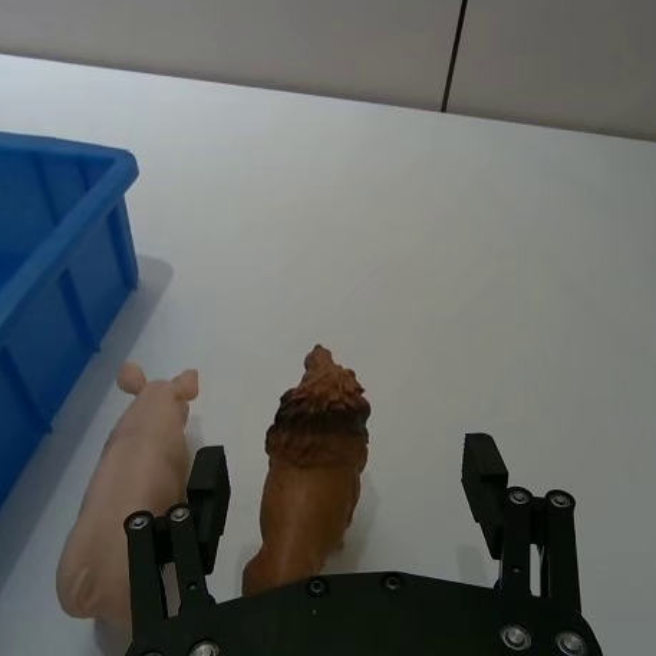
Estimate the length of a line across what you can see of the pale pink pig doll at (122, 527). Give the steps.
Physical span ≈ 8.1 cm
Edges: (94, 617), (169, 380)
Span in the image = √((169 - 94)² + (617 - 380)²) = 249 px
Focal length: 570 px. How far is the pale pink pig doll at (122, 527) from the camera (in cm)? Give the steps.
Depth = focal length × physical span / span in the image = 570 × 8.1 / 249 = 18.5 cm
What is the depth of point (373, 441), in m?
0.247
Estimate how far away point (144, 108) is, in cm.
45.9
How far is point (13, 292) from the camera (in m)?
0.202
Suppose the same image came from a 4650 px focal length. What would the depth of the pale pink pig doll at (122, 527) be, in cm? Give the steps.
Depth = focal length × physical span / span in the image = 4650 × 8.1 / 249 = 151.3 cm
